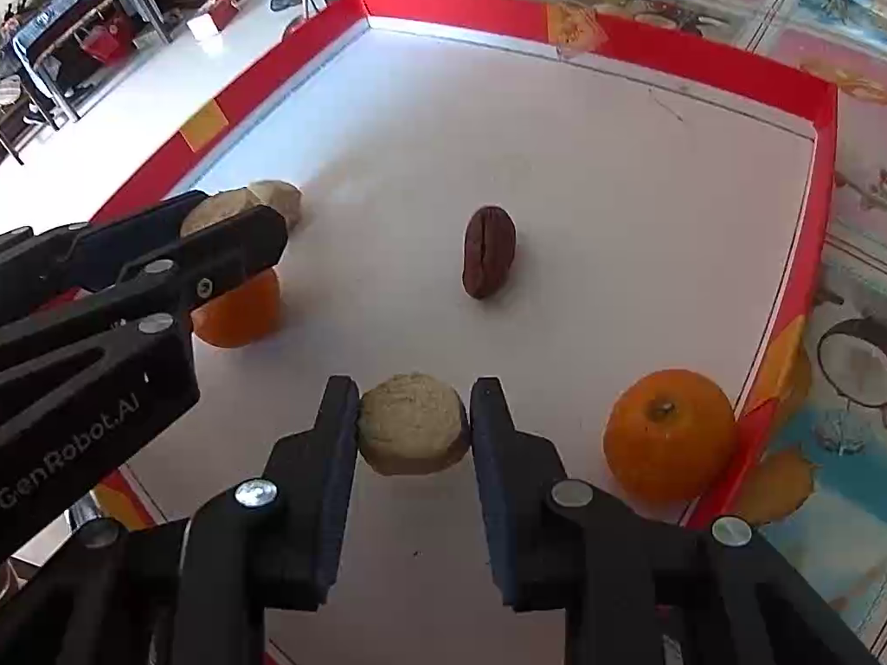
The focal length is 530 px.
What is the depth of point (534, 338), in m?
0.152
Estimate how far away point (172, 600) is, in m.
0.062
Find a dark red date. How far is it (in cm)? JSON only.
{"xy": [487, 251], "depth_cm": 16.0}
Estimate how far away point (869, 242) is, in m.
0.136
